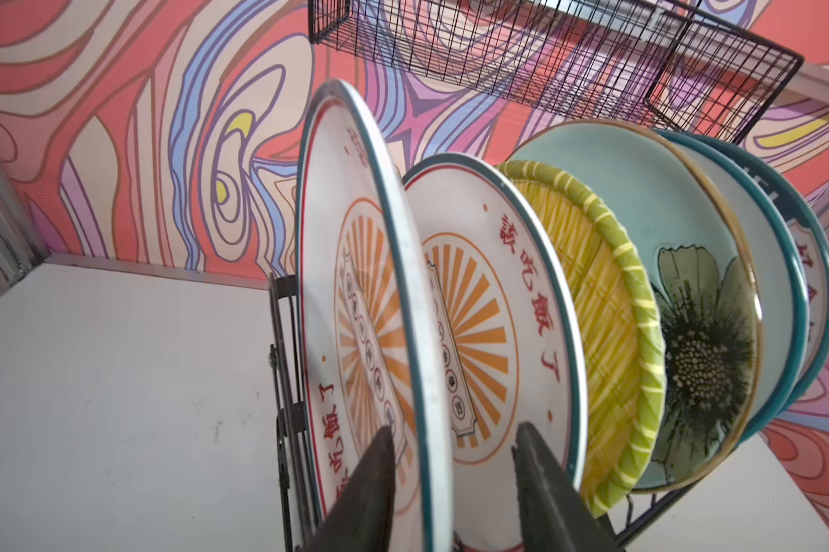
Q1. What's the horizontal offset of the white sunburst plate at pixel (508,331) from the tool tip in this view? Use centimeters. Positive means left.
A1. -2.6

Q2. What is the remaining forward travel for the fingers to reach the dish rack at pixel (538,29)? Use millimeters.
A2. 410

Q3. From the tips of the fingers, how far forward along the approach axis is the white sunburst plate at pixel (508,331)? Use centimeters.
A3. 5.0

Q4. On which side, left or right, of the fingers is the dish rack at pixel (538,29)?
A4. right

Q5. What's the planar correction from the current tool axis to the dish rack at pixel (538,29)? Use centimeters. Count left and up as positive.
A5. (-11.1, 12.9)

